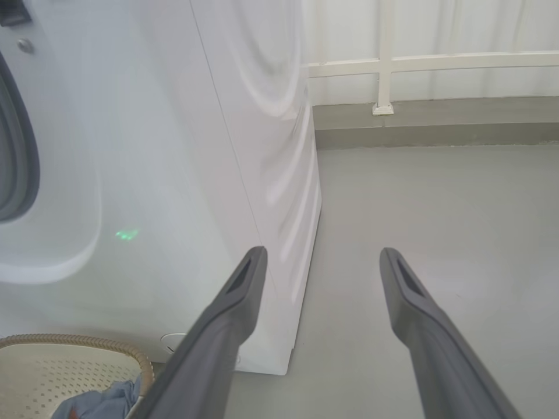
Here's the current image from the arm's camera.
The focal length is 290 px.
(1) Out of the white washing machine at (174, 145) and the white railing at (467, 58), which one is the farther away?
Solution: the white railing
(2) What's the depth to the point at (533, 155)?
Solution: roughly 78.5cm
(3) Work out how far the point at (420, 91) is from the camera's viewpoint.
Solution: roughly 106.6cm
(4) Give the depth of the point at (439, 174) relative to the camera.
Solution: roughly 79.6cm
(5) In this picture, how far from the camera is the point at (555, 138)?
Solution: roughly 81.1cm
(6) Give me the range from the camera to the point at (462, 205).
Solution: roughly 66.5cm
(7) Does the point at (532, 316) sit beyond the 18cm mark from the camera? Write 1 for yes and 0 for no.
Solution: 1
